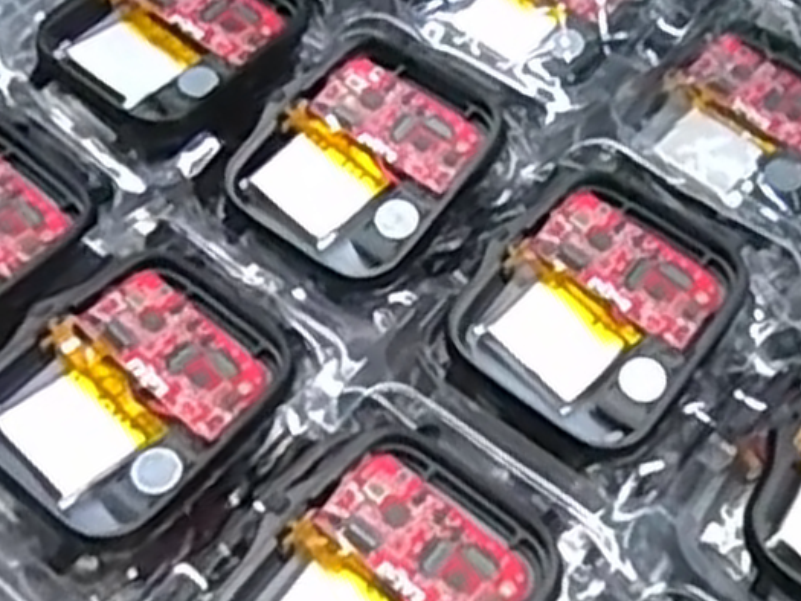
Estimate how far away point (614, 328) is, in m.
0.191
